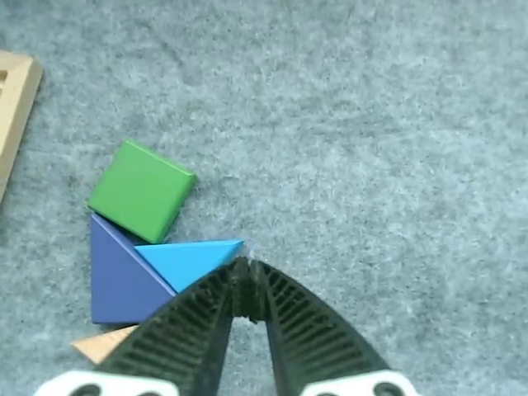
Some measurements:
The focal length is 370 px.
2.2 centimetres of clearance, enough for the green square?

Nope

Measure the dark blue triangle at pixel (114, 280) to the light blue triangle at pixel (186, 259), straight line. Measure in centimeters.

3.2 centimetres

